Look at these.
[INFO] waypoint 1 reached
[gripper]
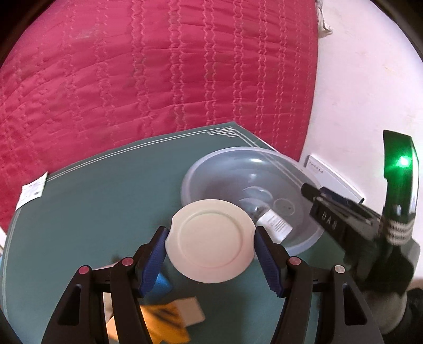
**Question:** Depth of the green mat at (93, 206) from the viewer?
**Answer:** 23.8cm

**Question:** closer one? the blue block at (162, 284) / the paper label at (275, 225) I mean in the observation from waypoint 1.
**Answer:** The blue block

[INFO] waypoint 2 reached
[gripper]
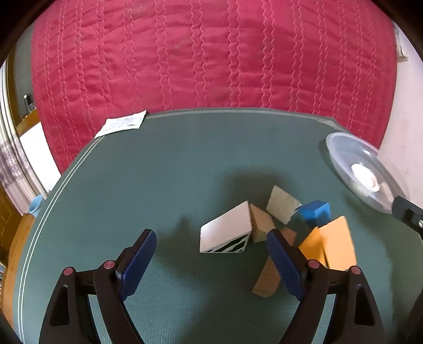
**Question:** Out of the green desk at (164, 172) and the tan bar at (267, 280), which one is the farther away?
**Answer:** The green desk

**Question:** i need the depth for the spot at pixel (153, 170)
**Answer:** 24.0cm

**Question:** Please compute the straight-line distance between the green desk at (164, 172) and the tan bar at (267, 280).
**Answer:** 19.7cm

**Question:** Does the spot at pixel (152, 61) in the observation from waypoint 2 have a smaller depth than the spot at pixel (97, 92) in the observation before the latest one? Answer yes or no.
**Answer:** No

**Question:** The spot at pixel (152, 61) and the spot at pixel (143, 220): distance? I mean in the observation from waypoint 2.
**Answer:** 43.4cm

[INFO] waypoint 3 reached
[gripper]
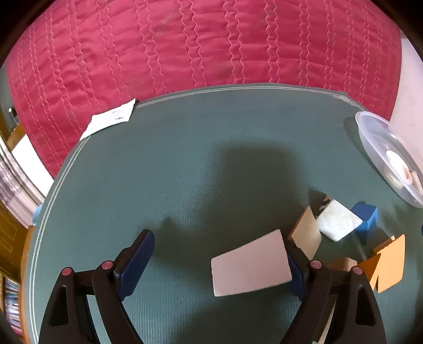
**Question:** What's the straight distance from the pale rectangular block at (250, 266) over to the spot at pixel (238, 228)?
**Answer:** 4.6cm

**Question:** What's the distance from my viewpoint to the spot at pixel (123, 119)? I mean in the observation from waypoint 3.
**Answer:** 29.1cm

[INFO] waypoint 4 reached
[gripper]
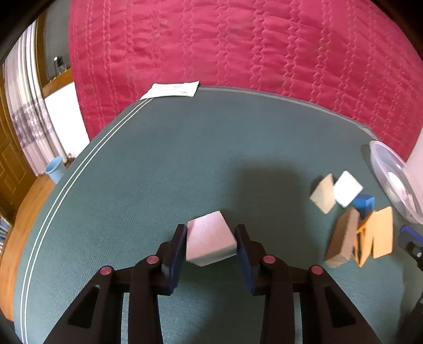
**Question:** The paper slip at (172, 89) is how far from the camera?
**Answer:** 37.7cm

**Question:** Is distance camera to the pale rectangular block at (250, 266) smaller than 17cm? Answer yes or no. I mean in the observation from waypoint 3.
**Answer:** Yes

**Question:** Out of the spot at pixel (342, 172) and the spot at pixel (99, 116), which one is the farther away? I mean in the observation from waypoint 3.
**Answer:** The spot at pixel (99, 116)

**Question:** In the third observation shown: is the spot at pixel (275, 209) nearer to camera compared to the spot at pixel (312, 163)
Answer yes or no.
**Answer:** Yes

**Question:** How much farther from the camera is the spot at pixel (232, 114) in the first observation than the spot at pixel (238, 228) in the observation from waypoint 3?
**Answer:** 38.2cm

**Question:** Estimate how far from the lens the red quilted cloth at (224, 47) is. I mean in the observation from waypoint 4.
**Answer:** 33.3cm

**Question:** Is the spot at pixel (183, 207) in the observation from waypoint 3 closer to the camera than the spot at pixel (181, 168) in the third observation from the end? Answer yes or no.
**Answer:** Yes

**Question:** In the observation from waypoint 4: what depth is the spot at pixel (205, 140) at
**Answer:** 22.9cm

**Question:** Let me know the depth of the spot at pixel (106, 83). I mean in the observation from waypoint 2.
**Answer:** 35.2cm

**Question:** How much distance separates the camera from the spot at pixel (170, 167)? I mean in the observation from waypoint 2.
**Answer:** 24.4cm

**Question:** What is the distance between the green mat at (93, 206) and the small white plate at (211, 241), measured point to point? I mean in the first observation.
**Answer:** 25.5cm

